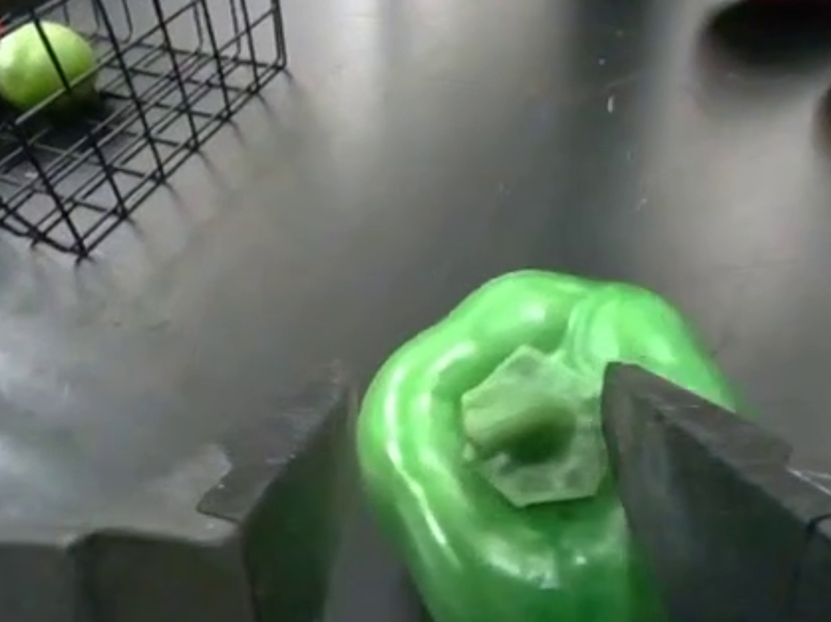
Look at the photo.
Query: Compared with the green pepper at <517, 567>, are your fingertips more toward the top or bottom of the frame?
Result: Top
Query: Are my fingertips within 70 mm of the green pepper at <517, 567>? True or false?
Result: True
